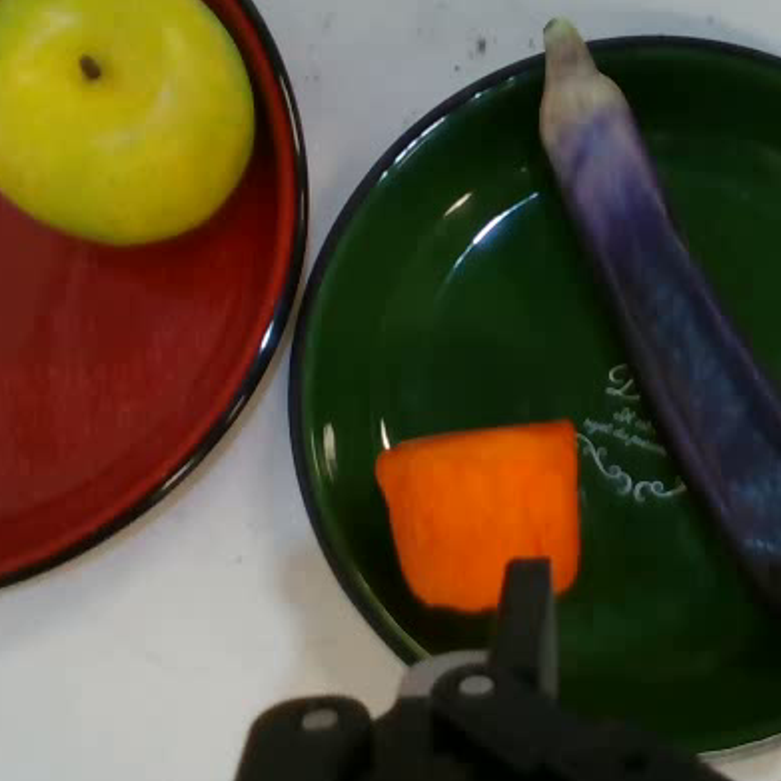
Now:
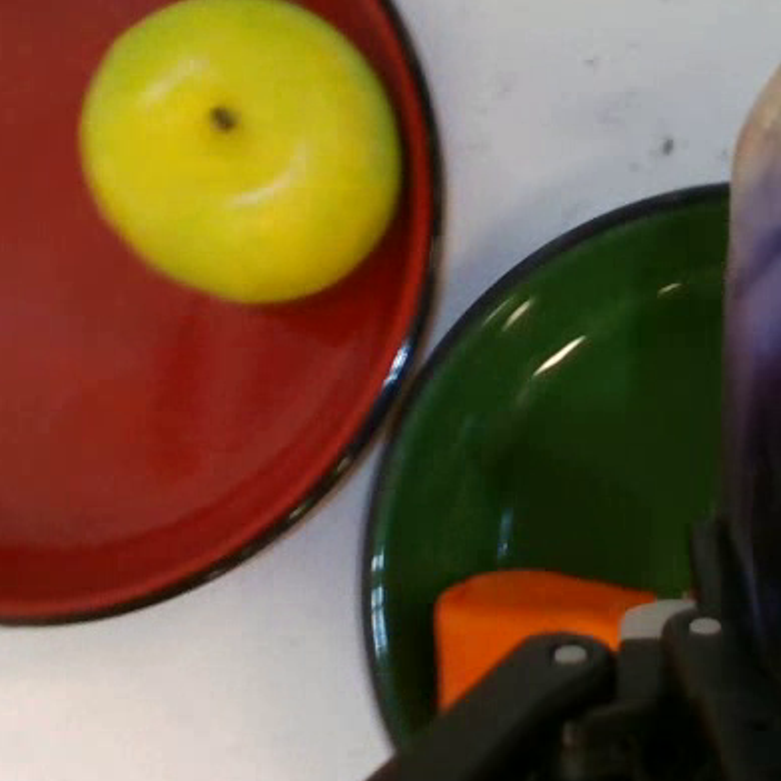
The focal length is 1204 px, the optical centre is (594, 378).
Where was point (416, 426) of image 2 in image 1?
[321, 318]
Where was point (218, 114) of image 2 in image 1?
[87, 63]
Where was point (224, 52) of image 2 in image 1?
[80, 7]
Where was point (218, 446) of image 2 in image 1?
[132, 392]
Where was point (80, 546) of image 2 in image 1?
[19, 513]
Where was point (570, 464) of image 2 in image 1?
[461, 334]
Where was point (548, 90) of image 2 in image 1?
[365, 18]
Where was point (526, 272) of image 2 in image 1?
[389, 164]
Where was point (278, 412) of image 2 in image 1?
[183, 349]
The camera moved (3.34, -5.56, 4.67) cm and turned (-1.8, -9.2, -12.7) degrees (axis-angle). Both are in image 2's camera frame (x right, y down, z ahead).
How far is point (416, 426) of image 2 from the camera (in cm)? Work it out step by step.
Match in image 1: (321, 318)
Lens distortion: small
Corrected for the turn = (321, 318) rotated by (1.8, 9.2, 12.7) degrees = (540, 246)
Shift in y = 246 - 426 = -180 px
Pixels from centre = 246 - 378 = -132 px
Depth = (focal length * move down - pixels from centre * move ahead) / shift = (1204 * (-5.56) - (-132) * 4.67) / (-180) = (-6694.24 - (-616.44)) / (-180) = -6077.8 / (-180) = 33.8 cm
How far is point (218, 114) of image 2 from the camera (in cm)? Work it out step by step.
Match in image 1: (87, 63)
Lens distortion: small
Corrected for the turn = (87, 63) rotated by (1.8, 9.2, 12.7) degrees = (378, -41)
Shift in x = 378 - 218 = 160 px
Pixels from centre = 378 - 594 = -216 px
Depth = (focal length * move right - pixels from centre * move ahead) / shift = (1204 * 3.34 - (-216) * 4.67) / 160 = (4021.36 - (-1008.72)) / 160 = 5030.08 / 160 = 31.4 cm
